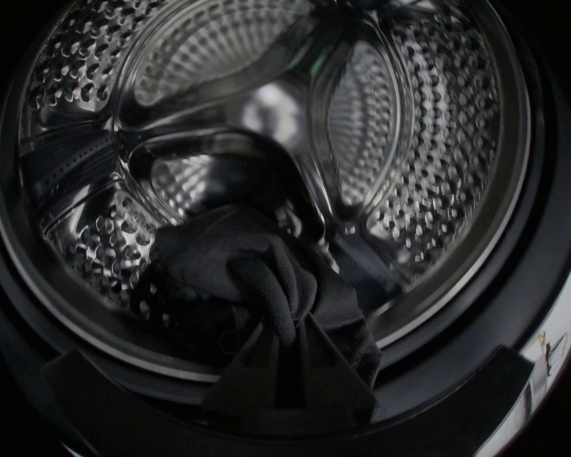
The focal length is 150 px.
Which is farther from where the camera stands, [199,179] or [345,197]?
[345,197]

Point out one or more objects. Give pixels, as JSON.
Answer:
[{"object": "drum", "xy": [440, 148]}, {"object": "black garment", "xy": [238, 256]}]

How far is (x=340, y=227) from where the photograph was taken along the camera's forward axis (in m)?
0.277

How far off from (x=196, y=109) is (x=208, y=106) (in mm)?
16

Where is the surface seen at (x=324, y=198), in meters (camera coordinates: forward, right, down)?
(0.249, 0.065, -0.048)

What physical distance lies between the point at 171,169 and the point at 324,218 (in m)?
0.261

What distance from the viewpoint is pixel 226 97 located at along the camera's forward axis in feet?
0.462

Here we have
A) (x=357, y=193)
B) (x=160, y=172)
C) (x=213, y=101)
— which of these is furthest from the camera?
(x=357, y=193)

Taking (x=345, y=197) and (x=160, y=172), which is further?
(x=345, y=197)

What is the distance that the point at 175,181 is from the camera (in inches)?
7.79

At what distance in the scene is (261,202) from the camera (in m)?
0.240

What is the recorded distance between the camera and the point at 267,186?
227 millimetres

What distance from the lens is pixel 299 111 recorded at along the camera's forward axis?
16.2cm

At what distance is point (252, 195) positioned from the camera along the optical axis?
23.2 cm

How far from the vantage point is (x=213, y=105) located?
0.474 feet

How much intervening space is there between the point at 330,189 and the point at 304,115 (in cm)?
12.1

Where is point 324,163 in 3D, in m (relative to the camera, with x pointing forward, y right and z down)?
(0.211, 0.056, -0.094)

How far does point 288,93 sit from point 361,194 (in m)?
0.205
